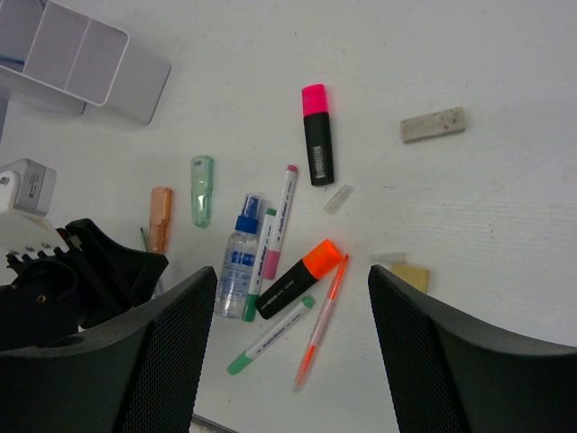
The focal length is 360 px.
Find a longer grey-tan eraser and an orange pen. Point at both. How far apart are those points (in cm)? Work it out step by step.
Longer grey-tan eraser: at (445, 122), depth ~ 31.1 cm
Orange pen: at (327, 308), depth ~ 34.0 cm
Offset in the image plane ~ 19.9 cm
Depth offset = 34.0 - 31.1 = 2.9 cm
Distance = sqrt(offset in the image plane**2 + depth offset**2) = sqrt(19.9**2 + 2.9**2) = 20.1 cm
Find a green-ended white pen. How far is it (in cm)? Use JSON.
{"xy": [303, 307], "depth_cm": 34.6}
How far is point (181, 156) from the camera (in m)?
0.449
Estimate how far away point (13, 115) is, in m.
0.626
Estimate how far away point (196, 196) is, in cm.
41.6
